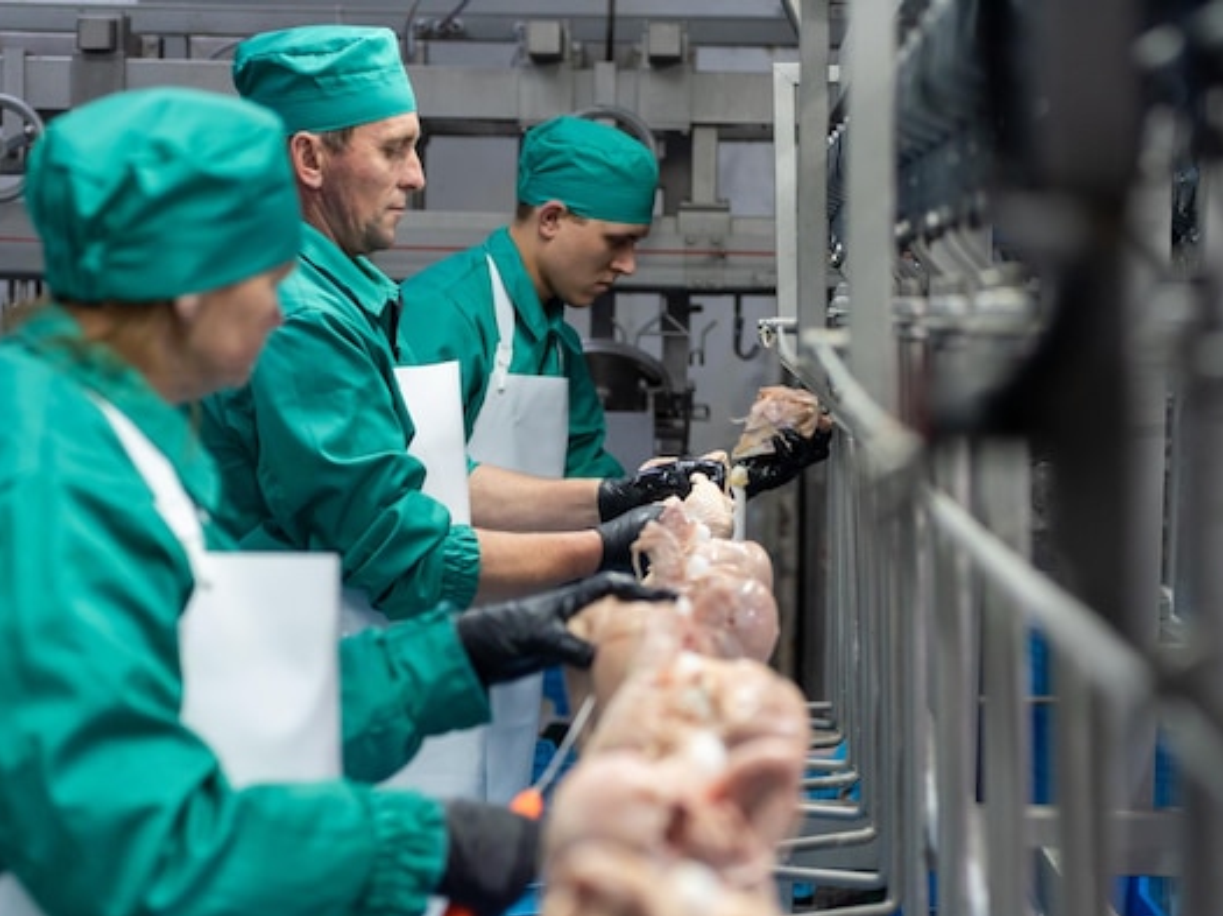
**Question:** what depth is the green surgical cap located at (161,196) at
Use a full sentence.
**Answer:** The distance from the camera to the green surgical cap located at (161,196) is 2.44 m.

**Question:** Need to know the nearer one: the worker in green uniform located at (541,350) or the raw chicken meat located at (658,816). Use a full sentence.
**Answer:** Looking at the worker in green uniform located at (541,350) and the raw chicken meat located at (658,816), what sits nearer the lens is the raw chicken meat.

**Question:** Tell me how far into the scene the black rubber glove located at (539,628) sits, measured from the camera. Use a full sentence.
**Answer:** The black rubber glove located at (539,628) is at a depth of 2.68 m.

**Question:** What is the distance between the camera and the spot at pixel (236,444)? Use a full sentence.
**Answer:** The estimated depth of the spot at pixel (236,444) from the camera is 3.48 m.

